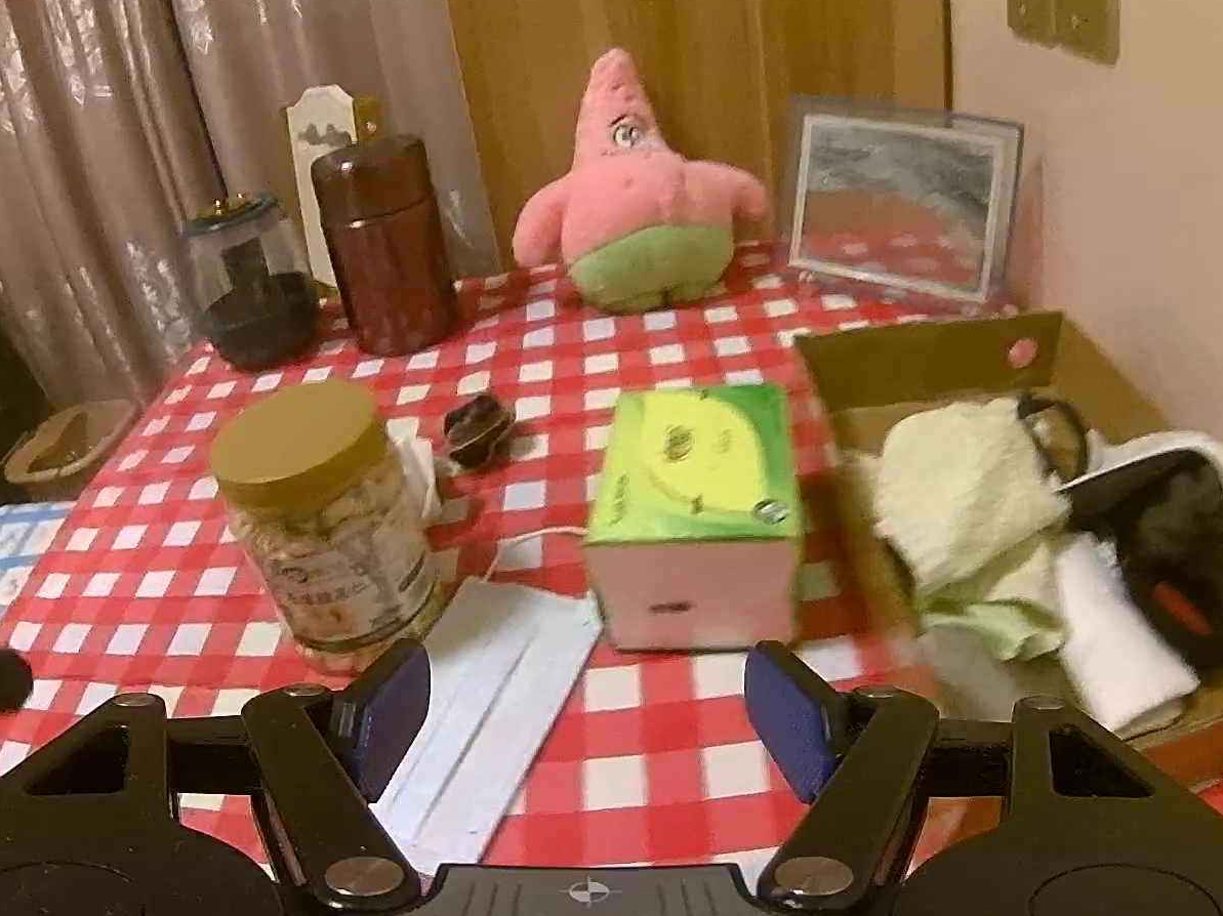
Of the brown cylinder and the cardboard box at (x=694, y=533), which has the smaller depth? Use a full sentence. -> Between the brown cylinder and the cardboard box at (x=694, y=533), the one that comes first in depth is the cardboard box.
how wide would u say the cardboard box at (x=694, y=533) is
(Unit: mm) Use a full sentence. -> In reality, the cardboard box at (x=694, y=533) is 97 millimeters wide.
I need the actual distance from the cardboard box at (x=694, y=533) to the brown cylinder at (x=381, y=218), not the on-screen one. (Unit: mm) Use a full sentence. -> The Euclidean distance from the cardboard box at (x=694, y=533) to the brown cylinder at (x=381, y=218) measures 465 millimeters.
Need to know how long the cardboard box at (x=694, y=533) is before moving on. (Unit: mm) Use a full sentence. -> Measured along its longest side, the cardboard box at (x=694, y=533) is about 143 millimeters.
